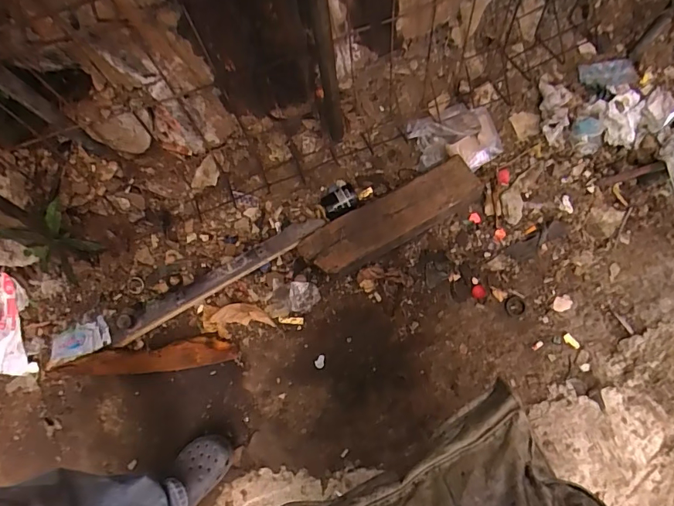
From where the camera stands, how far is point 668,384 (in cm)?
101.1

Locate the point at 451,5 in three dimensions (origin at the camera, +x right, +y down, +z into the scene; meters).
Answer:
(0.231, -0.503, 0.915)

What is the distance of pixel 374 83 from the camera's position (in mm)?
1097

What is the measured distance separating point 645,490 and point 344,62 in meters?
1.09

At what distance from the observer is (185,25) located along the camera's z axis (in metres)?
0.73

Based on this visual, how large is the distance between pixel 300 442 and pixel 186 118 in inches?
28.82

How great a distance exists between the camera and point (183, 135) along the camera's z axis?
3.095 feet

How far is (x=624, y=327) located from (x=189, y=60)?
1095mm

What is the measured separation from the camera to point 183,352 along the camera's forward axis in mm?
1042

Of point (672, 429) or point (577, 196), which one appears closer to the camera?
point (672, 429)

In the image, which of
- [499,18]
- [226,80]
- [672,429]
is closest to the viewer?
[226,80]

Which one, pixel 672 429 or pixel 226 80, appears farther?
pixel 672 429

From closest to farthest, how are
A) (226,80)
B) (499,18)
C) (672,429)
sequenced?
(226,80)
(672,429)
(499,18)

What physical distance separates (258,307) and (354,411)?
0.34 meters

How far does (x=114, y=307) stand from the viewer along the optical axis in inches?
42.36

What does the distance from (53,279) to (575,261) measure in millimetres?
1276

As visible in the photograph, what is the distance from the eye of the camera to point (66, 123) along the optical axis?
0.86 m

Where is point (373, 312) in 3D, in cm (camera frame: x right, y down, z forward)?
(8.9, 14.6, 109.7)

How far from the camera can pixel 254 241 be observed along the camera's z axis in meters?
1.12

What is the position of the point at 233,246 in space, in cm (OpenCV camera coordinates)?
(-25.5, -1.6, 110.6)

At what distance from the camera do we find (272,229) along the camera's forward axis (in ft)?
3.71

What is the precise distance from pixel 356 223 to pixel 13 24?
0.71 m
